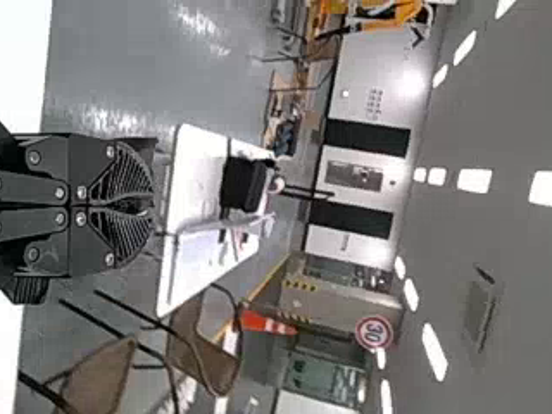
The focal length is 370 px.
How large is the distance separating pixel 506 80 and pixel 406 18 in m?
1.745

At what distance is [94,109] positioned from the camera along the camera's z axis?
1731 mm

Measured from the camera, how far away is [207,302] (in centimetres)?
405.9

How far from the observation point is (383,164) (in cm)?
986.3

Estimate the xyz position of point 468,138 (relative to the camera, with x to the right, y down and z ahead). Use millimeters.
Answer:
(2863, -1017, 5553)

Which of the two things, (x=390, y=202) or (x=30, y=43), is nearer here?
(x=30, y=43)

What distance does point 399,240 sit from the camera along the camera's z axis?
982.1 centimetres

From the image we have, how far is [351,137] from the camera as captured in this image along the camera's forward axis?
32.888ft

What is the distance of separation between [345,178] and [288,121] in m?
4.965

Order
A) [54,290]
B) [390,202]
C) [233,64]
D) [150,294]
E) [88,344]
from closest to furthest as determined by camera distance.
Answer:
1. [54,290]
2. [88,344]
3. [150,294]
4. [233,64]
5. [390,202]

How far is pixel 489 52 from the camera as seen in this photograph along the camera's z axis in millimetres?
5354

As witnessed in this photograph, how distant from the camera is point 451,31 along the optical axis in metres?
8.462

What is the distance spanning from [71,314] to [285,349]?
816.9 centimetres

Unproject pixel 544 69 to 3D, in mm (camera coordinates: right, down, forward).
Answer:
(2534, -1298, 3509)

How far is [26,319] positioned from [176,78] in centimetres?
160.1

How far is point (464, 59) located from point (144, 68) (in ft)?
21.570

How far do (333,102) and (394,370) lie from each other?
659.6cm

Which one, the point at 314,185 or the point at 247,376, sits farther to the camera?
the point at 314,185

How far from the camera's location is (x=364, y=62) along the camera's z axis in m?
9.663

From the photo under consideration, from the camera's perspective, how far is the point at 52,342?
1.696 meters

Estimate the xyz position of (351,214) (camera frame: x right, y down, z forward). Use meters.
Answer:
(2.025, 0.210, 10.126)

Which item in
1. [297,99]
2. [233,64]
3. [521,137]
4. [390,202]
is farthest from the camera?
[390,202]

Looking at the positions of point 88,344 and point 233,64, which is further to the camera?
point 233,64
